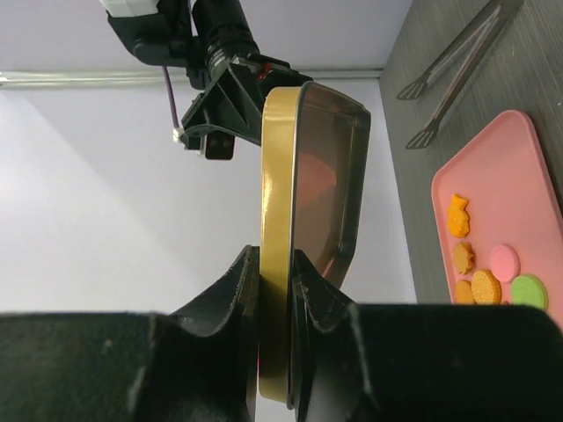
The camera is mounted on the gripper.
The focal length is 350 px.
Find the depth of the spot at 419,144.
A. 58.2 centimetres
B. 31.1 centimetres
A
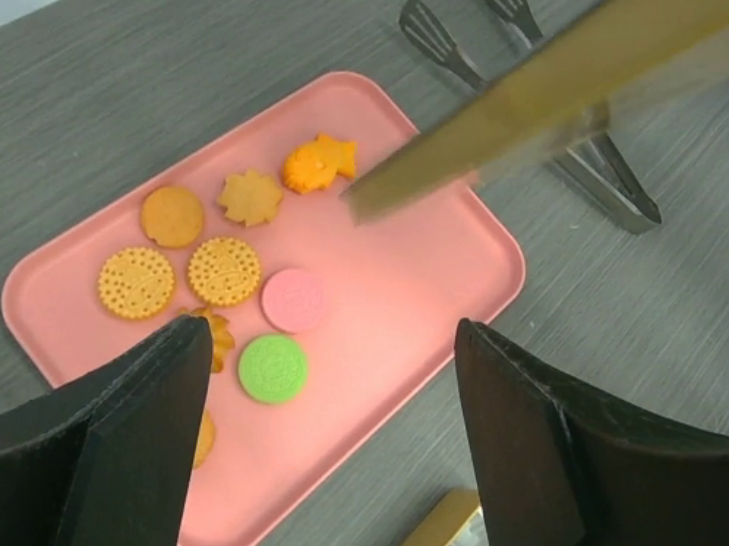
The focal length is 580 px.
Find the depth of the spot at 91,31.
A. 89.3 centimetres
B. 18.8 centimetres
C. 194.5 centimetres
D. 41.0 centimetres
D
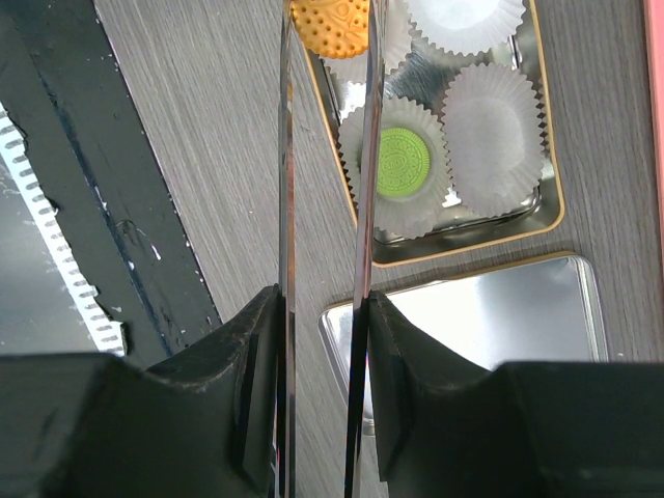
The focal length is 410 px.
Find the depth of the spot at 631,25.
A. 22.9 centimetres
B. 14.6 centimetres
A
